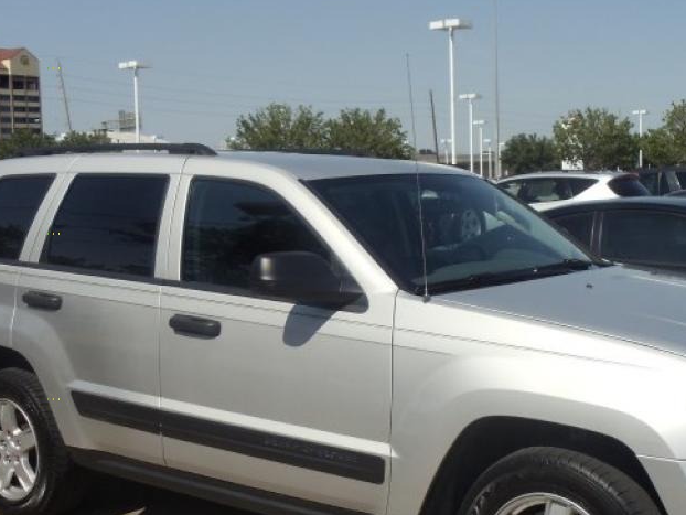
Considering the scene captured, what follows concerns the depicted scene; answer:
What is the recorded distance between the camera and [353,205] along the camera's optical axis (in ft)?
14.5

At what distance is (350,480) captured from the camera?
4.01m

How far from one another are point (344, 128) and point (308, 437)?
1088 inches

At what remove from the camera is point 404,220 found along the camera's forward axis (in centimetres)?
450

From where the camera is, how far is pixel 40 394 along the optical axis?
517 cm

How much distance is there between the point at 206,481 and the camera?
4532 mm

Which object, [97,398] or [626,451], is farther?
[97,398]

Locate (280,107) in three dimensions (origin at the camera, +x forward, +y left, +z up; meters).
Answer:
(46.16, 2.67, 6.46)

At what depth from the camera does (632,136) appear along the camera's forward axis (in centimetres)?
5560

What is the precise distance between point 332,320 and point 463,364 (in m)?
0.60

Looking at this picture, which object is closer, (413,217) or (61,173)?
(413,217)

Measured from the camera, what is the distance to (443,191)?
4.88 metres

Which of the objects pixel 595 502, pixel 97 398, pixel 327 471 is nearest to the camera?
pixel 595 502

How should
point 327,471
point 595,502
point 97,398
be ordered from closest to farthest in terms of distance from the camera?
point 595,502
point 327,471
point 97,398

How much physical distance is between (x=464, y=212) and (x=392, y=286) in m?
0.89

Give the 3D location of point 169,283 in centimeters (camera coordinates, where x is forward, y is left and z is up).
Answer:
(465, 75, -11)

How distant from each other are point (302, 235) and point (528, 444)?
4.19ft

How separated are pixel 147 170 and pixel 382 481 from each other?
194cm

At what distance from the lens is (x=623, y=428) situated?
336 centimetres

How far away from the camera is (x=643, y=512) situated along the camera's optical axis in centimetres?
336

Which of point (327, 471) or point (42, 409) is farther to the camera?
point (42, 409)

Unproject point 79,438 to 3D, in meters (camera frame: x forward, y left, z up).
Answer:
(5.00, 1.22, -0.84)

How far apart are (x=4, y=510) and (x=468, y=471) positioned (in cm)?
266
